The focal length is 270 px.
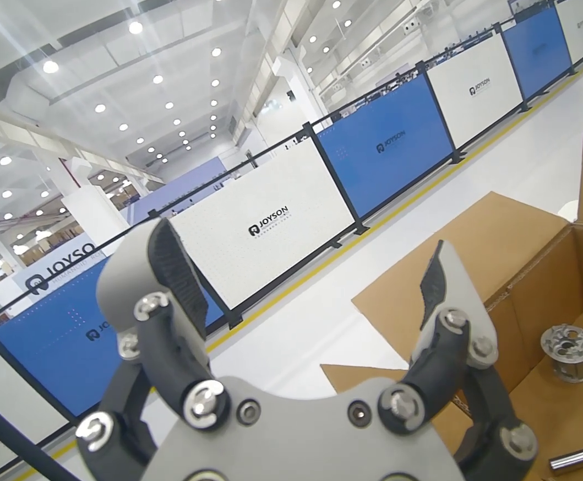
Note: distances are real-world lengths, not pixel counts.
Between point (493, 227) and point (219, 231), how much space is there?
2.122 metres

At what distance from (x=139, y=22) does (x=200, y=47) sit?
8.020ft

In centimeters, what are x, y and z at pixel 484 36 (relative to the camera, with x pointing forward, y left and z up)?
(273.1, -227.4, 242.2)

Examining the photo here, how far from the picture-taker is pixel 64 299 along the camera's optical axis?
6.496 ft

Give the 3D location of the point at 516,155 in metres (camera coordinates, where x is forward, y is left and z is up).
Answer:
(2.185, -2.034, 0.766)

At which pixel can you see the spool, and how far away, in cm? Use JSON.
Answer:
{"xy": [568, 351], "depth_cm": 29.0}

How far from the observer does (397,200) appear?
2.789 metres

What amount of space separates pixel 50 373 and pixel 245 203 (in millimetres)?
1986

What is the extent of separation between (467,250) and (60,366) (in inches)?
109.12

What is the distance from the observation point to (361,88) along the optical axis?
11.920m

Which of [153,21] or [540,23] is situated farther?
[153,21]

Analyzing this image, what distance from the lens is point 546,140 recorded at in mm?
2087

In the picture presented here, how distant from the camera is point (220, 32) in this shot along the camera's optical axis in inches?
354.39

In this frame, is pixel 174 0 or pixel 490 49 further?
pixel 174 0

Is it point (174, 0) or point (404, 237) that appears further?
point (174, 0)

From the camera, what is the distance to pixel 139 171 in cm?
1168.0

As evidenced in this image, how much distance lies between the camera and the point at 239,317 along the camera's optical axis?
242.8 cm

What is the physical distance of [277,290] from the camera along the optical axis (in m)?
2.515
